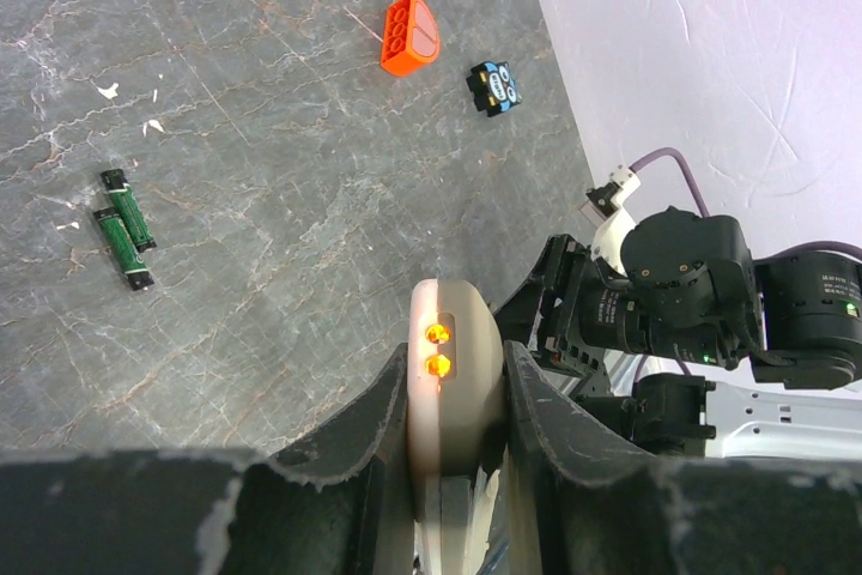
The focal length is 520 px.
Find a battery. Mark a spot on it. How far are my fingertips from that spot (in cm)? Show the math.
Where the fingertips would meet: pixel (462, 353), depth: about 14.9 cm
Battery: pixel (110, 222), depth: about 25.2 cm
Forward = object depth - fingertip depth = 25.2 - 14.9 = 10.3 cm
Right of the fingertips: about -17.4 cm
Down from the fingertips: about -5.1 cm
Straight-line distance = sqrt(forward^2 + right^2 + down^2) = sqrt(10.3^2 + (-17.4)^2 + (-5.1)^2) = 20.9 cm
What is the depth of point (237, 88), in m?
0.328
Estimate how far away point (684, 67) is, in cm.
68.3
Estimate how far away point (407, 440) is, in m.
0.099
